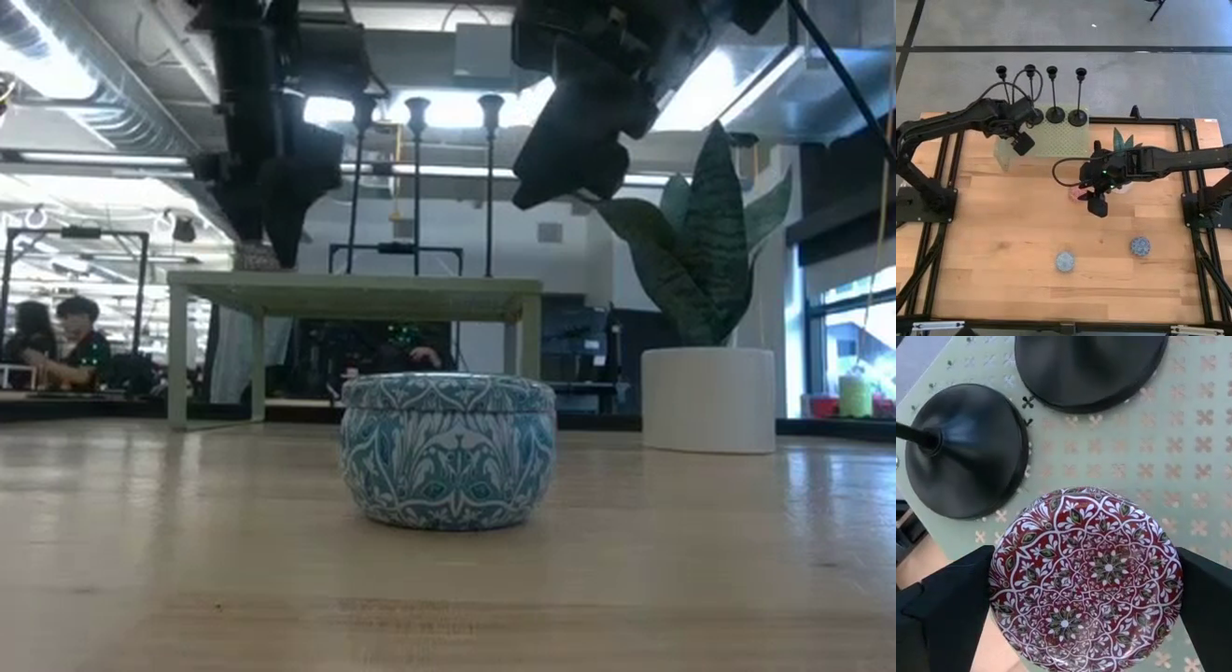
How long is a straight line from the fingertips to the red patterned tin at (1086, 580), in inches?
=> ~0.7 inches
